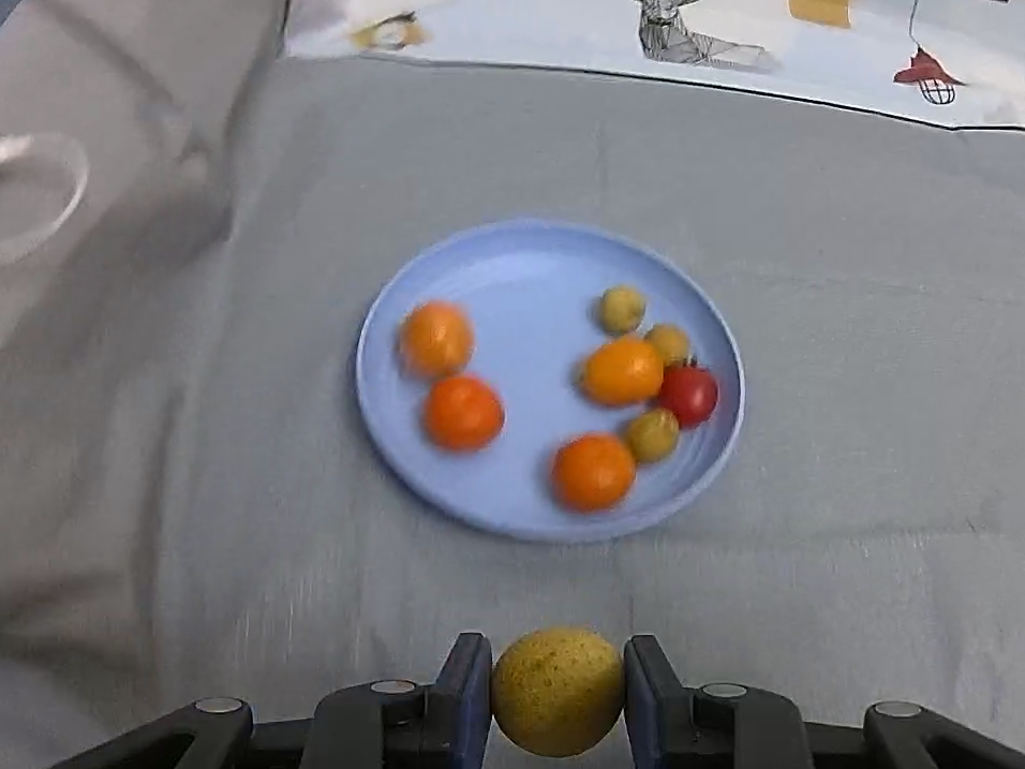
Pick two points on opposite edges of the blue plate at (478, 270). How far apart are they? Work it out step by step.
Real size: about 19.6 cm
Edges: (354, 381), (743, 381)
Apparent size = 743 - 354 = 389 px
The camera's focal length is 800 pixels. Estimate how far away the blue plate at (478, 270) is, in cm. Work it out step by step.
Depth = focal length * real size / apparent size = 800 * 19.6 / 389 = 40.3 cm
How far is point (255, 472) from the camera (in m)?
0.37
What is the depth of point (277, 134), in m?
0.49
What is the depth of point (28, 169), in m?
0.26
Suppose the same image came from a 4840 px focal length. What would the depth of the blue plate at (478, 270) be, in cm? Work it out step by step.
Depth = focal length * real size / apparent size = 4840 * 19.6 / 389 = 243.9 cm
